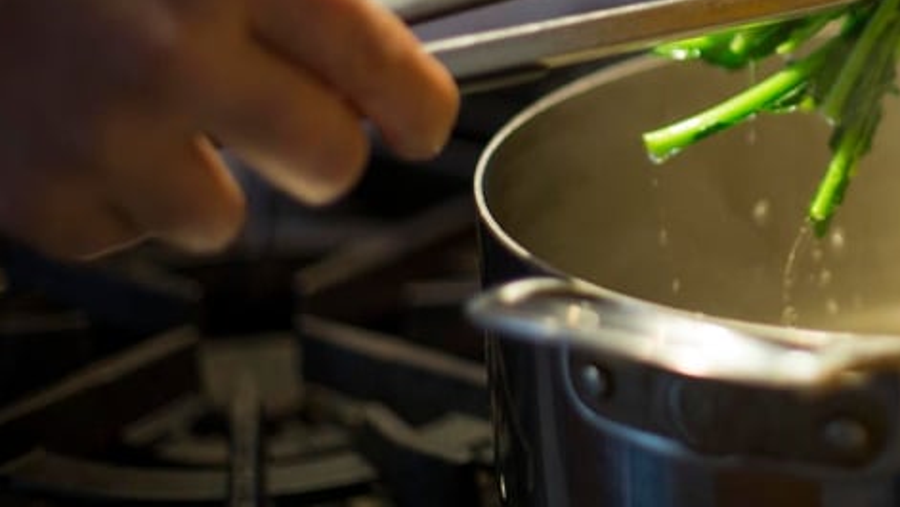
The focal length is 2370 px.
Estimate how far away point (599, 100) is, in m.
0.76
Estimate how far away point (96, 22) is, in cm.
53.4
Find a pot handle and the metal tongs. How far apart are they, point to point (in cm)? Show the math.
Pot handle: pixel (654, 337), depth ≈ 56.2 cm
Metal tongs: pixel (669, 10), depth ≈ 64.1 cm
Offset in the image plane ≈ 7.9 cm
Depth offset = 64.1 - 56.2 = 7.9 cm
Straight-line distance = √(offset in the image plane² + depth offset²) = √(7.9² + 7.9²) = 11.2 cm
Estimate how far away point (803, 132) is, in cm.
83.3
